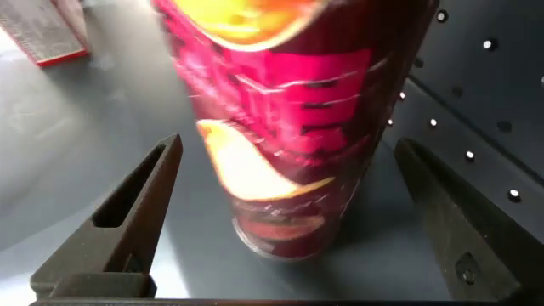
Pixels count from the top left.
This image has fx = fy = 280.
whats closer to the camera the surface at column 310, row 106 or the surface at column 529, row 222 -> The surface at column 310, row 106
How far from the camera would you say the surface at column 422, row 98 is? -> 15.8cm
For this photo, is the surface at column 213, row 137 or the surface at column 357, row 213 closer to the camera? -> The surface at column 213, row 137
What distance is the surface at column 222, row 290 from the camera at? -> 16.1cm
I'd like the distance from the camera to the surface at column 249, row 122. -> 7.3cm
